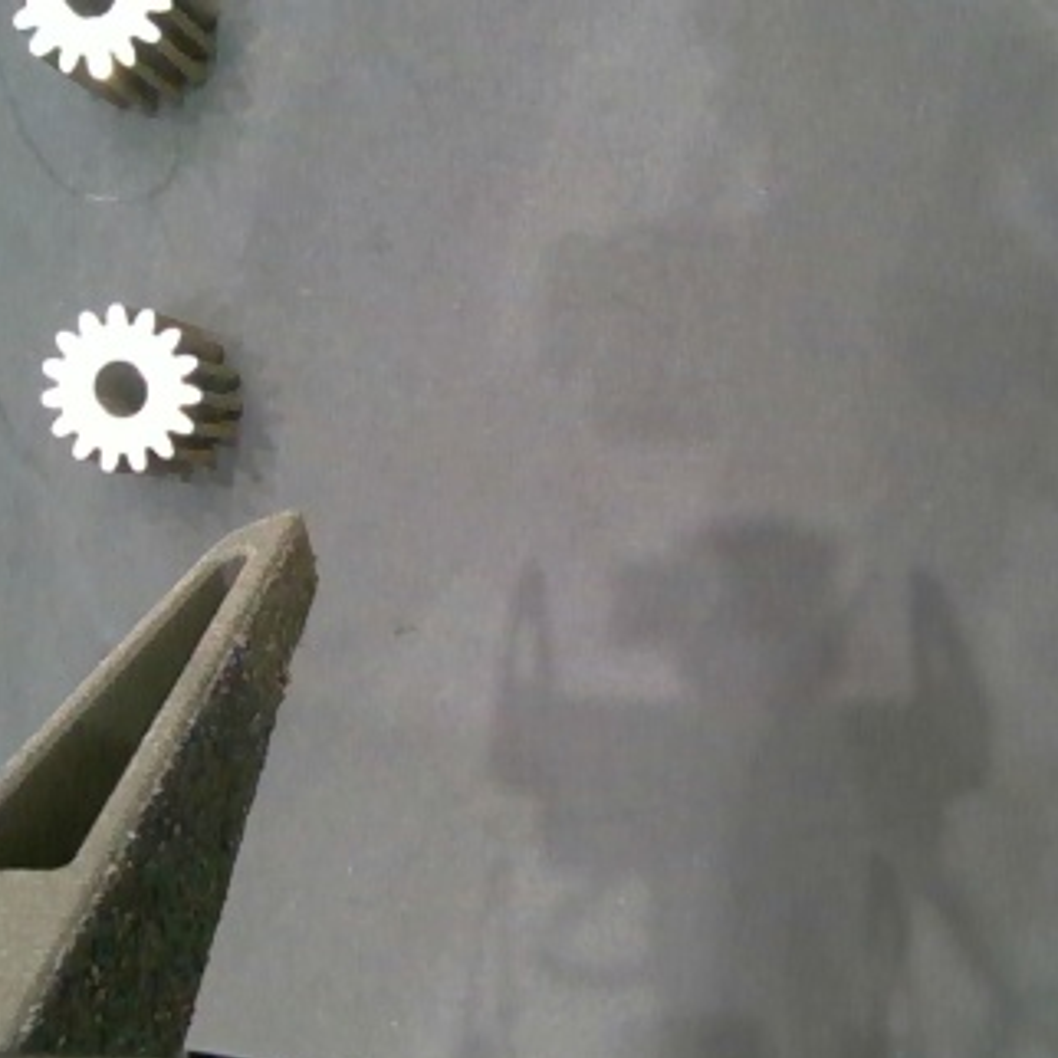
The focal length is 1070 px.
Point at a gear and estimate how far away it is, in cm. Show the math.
Pixel: (139, 395)
Endpoints: (141, 310), (141, 471)
Size in pixels = 471 - 310 = 161 px
True size ~ 4.0 cm
Depth = focal length * true size / size in pixels = 1070 * 4.0 / 161 = 26.6 cm
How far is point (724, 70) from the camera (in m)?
0.273
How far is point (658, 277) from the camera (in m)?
0.278
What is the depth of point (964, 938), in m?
0.284
